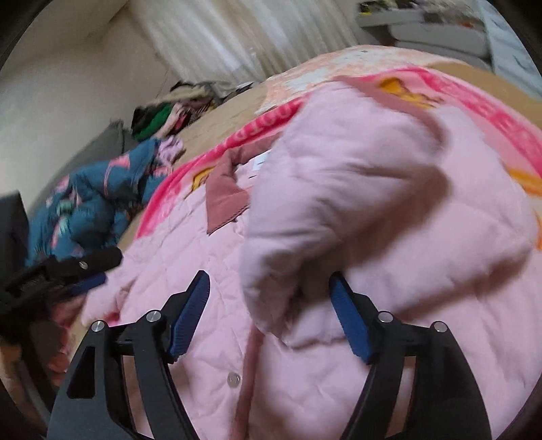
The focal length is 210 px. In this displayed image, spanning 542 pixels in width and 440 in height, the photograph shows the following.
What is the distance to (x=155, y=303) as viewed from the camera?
23.7 cm

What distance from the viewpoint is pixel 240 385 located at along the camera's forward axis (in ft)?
0.405

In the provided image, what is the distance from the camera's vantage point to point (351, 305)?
3.21 inches

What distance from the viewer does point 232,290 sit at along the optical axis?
19.5 centimetres

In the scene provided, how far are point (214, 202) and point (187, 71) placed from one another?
100.81 inches

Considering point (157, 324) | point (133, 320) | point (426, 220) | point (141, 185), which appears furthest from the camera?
point (141, 185)

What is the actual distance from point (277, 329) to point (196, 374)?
0.100 m

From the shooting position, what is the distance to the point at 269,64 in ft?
6.160

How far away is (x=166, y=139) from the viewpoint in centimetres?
87.4

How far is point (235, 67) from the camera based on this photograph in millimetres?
1961

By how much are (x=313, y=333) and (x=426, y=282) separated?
76 millimetres

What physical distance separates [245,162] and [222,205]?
13.1 centimetres

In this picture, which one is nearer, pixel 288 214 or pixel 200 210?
pixel 288 214

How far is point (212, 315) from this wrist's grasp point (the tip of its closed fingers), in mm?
97

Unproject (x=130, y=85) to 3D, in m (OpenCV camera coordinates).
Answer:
(-1.918, -1.886, 1.904)

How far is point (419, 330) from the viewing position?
0.060 meters

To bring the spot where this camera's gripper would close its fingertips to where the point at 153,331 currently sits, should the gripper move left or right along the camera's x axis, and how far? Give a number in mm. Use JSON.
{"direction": "left", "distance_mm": 45}

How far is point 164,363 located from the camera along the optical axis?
1.97 inches

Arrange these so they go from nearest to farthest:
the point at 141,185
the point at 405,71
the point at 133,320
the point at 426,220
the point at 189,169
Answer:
the point at 426,220 → the point at 133,320 → the point at 405,71 → the point at 189,169 → the point at 141,185

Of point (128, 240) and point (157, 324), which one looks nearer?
point (157, 324)

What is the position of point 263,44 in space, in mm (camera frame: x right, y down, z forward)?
(-77, -2012, 1702)

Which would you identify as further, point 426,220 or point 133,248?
point 133,248

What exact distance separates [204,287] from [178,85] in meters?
2.775

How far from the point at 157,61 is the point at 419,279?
121.02 inches

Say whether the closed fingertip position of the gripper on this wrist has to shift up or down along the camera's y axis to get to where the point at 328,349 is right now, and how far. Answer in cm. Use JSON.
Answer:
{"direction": "down", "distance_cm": 4.8}

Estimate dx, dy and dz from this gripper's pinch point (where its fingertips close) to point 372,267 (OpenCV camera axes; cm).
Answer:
(5.8, -1.1, -2.2)

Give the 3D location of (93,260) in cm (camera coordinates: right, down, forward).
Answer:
(-12.6, 2.7, 10.6)
